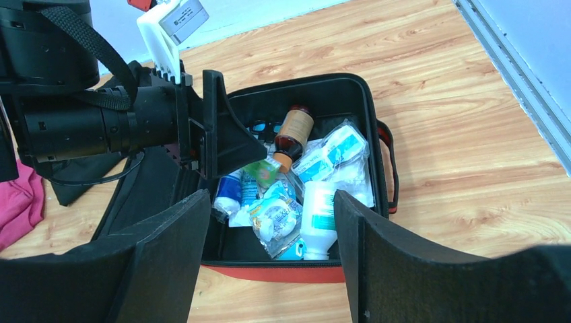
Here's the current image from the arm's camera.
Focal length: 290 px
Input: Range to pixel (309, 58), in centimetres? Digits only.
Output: 55.5
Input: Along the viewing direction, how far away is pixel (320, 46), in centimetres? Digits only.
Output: 56.4
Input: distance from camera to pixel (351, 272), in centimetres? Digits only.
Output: 11.1
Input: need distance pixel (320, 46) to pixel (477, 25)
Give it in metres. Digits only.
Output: 0.277
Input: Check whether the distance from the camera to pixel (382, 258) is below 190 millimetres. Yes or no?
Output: yes
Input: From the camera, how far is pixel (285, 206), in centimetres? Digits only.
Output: 37.4
